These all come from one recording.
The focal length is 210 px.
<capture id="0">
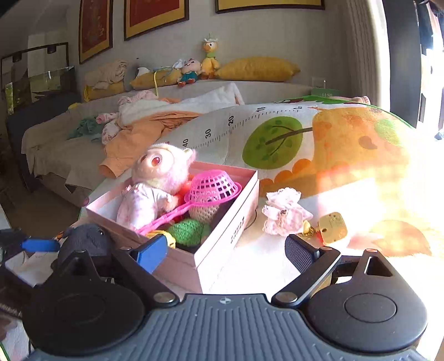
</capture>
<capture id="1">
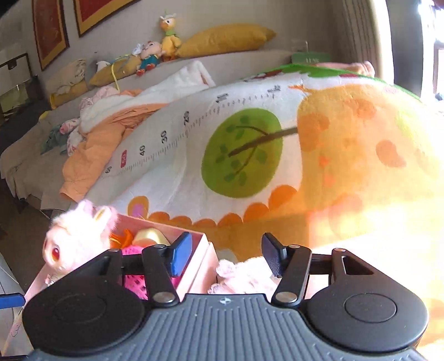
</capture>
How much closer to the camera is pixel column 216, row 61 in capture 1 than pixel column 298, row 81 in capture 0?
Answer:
26.9 cm
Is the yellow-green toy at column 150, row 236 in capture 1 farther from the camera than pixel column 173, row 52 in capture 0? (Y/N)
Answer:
N
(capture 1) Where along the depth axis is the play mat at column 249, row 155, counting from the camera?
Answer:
around 27.8 cm
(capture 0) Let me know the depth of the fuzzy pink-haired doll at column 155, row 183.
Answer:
around 27.2 cm
